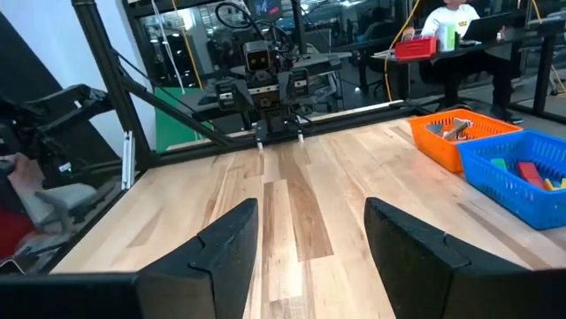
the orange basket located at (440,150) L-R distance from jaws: 24 centimeters right
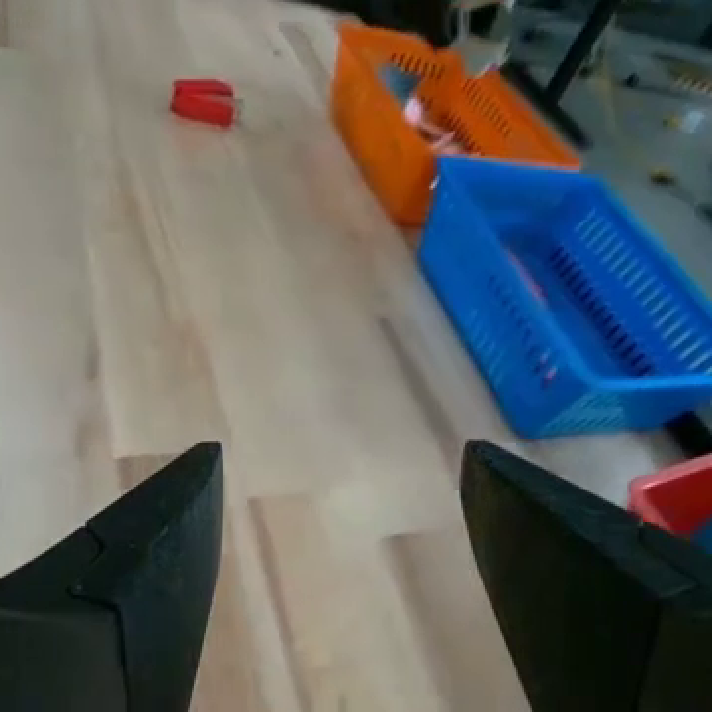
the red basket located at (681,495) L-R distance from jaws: 13 centimeters right
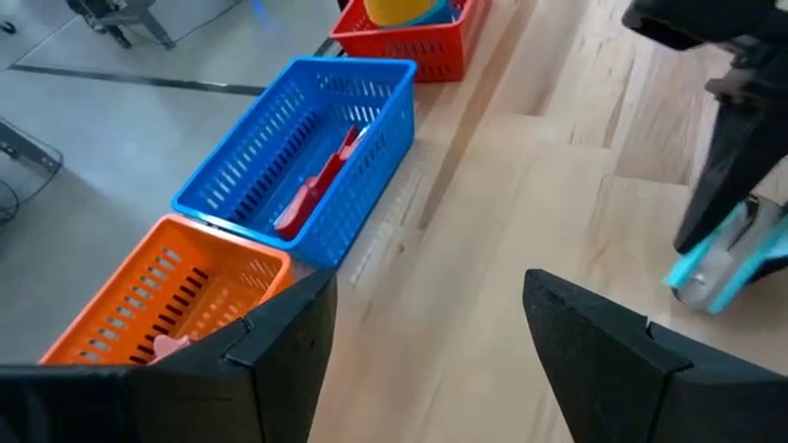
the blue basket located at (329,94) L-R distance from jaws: 7 centimeters left
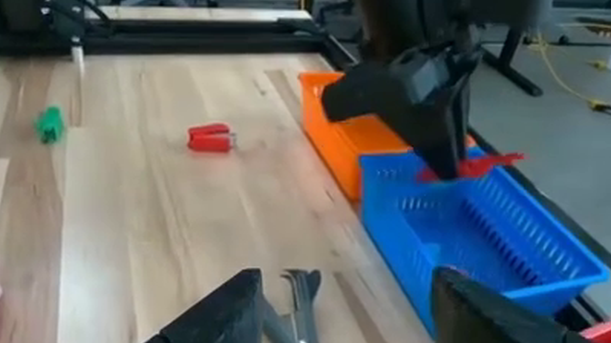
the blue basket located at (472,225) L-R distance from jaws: 13 centimeters right
